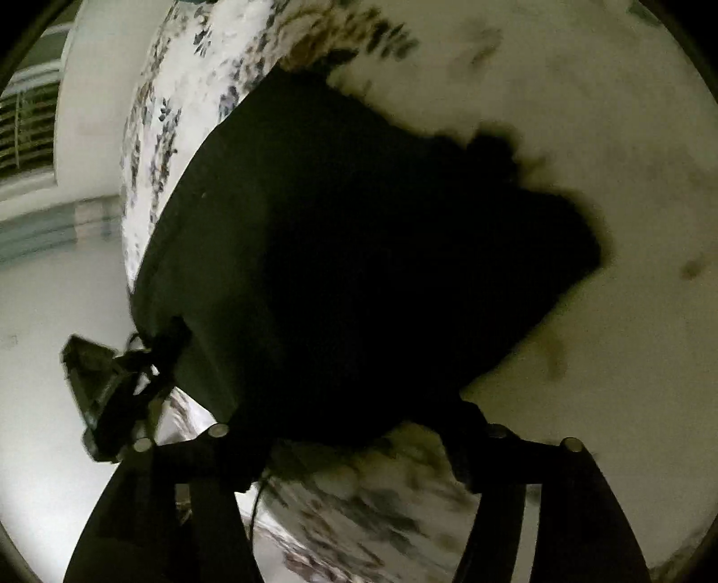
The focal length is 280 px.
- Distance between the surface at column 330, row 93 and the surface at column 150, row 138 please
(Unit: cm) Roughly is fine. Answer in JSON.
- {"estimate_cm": 60}
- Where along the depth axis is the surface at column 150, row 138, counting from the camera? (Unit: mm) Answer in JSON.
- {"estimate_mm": 423}
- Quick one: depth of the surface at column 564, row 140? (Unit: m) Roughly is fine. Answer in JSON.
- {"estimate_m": 0.08}
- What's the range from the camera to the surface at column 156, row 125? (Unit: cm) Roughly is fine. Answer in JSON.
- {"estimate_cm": 39}
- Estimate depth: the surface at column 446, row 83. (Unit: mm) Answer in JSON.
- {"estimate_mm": 100}
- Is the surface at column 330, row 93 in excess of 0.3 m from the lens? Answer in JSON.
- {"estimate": false}
